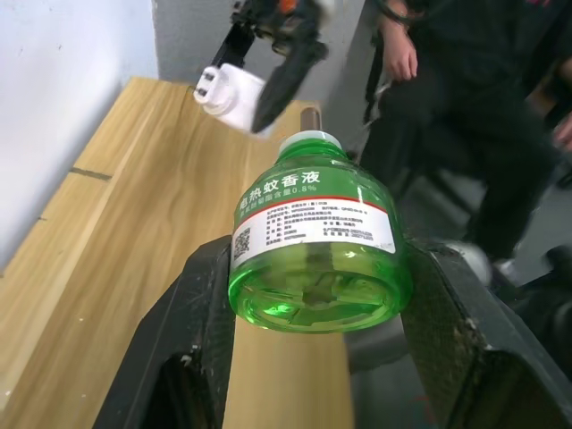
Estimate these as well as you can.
Range to the spot at 131,99? Round it. Tell me briefly.
Answer:
Around 54 cm.
Compared with the green liquid bottle near 315,246, is the spot at 39,408 farther from the camera? (Y/N)
Answer:
Y
Work out how much farther the spot at 169,165 lies from the camera than the spot at 481,298 does. Round it. Tell me briefly.
Answer:
Around 37 cm deeper.
depth of the spot at 84,281
Round it. Tell me briefly.
Answer:
It's about 32 cm away.
Which of these two is further from the camera: the spot at 50,50, the spot at 172,39? Tell me briefly.
Answer:
The spot at 172,39, I'd say.
Measure the green liquid bottle near 315,246 to the spot at 50,50, straight line. Round it. Tell me briefly.
Answer:
Close to 44 cm.
What is the Euclidean distance between the spot at 481,298 and the spot at 39,408? Round it. Tell me briefly.
Answer:
They're about 31 cm apart.
